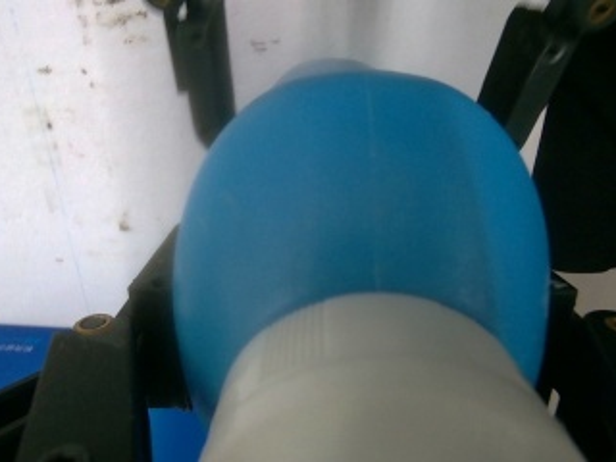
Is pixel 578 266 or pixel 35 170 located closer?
pixel 35 170

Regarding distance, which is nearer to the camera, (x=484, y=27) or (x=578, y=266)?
(x=484, y=27)

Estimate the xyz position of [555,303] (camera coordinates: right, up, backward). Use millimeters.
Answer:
(53, -15, -91)

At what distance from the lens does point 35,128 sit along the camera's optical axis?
0.248 metres

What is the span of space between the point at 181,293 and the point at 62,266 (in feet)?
0.823

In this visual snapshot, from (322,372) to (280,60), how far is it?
0.210 meters

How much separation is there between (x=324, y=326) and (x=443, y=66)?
0.689 feet

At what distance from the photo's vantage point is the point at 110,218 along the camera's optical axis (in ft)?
0.890

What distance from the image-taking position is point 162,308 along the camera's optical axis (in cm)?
9.2

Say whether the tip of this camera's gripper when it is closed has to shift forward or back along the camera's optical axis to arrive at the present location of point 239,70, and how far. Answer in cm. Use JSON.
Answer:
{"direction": "forward", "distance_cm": 12.0}

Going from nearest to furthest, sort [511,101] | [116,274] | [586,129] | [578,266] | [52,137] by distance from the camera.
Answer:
[511,101] < [52,137] < [116,274] < [586,129] < [578,266]

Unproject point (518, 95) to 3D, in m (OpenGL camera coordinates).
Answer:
(0.053, 0.034, -0.106)

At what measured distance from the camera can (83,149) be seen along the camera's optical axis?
253 millimetres

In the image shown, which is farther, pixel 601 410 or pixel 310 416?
pixel 601 410

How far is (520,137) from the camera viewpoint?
114mm

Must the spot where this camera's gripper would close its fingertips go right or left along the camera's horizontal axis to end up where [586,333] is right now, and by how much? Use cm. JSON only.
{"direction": "right", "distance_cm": 5.0}

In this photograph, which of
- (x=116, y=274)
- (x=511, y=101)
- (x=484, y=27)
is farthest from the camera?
(x=116, y=274)

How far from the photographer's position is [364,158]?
0.076m

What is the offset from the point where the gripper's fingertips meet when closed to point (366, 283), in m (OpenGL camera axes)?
(0.005, -0.002, 0.041)

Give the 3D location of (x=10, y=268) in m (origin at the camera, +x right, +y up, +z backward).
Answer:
(-0.213, -0.027, -0.289)

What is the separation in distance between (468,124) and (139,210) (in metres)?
0.235

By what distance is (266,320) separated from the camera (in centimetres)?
7.5

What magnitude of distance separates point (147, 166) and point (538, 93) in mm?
219

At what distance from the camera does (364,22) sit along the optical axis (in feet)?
0.735

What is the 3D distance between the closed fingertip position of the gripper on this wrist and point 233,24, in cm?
17.0

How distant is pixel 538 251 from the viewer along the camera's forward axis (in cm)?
8.1

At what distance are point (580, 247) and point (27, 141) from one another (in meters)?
0.436
